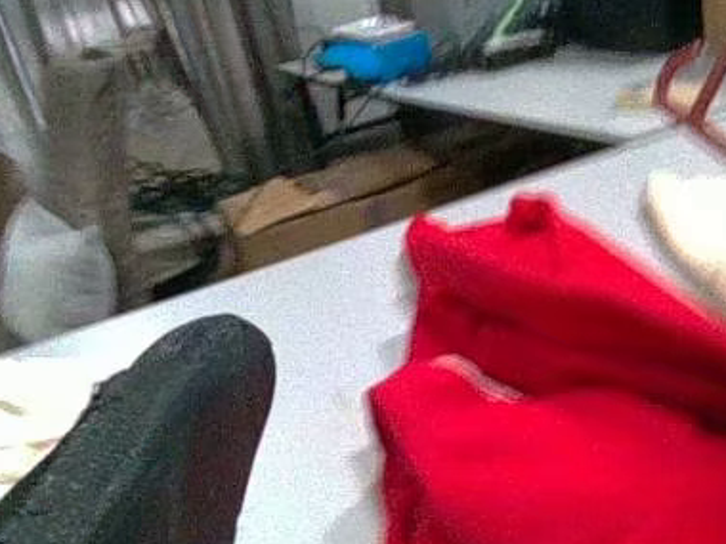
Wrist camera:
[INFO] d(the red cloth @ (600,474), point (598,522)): 0.021 m.
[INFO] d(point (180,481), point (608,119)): 0.930 m.
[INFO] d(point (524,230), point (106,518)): 0.581 m.
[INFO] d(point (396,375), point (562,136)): 0.659 m.
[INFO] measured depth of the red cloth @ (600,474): 0.284 m.
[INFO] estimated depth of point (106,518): 0.064 m.
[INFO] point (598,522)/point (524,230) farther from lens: Point (524,230).
